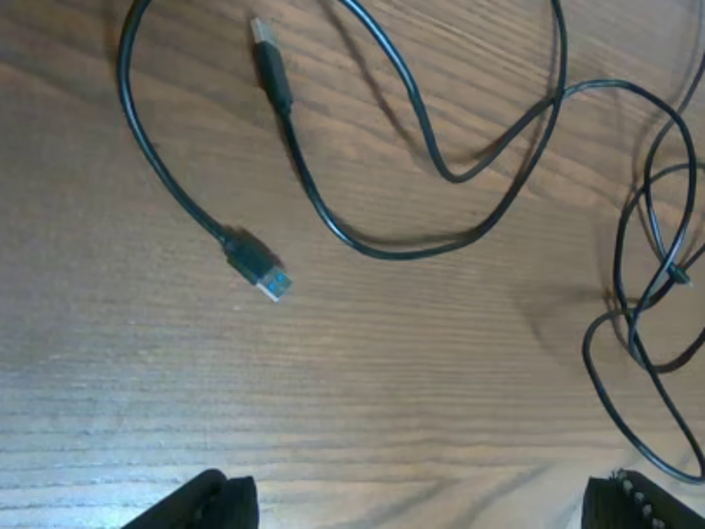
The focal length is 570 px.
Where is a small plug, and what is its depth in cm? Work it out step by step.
Location: (255, 261)
Opposite edges: (226, 233), (284, 291)
Span in pixels = √((284 − 226)² + (291 − 233)²) = 82 px
Actual span ≈ 3.8 cm
Distance = focal length × actual span ÷ span in pixels = 570 × 3.8 ÷ 82 = 26.4 cm
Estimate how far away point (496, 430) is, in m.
0.363
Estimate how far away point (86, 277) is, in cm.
23.4
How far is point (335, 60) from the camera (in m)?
0.296
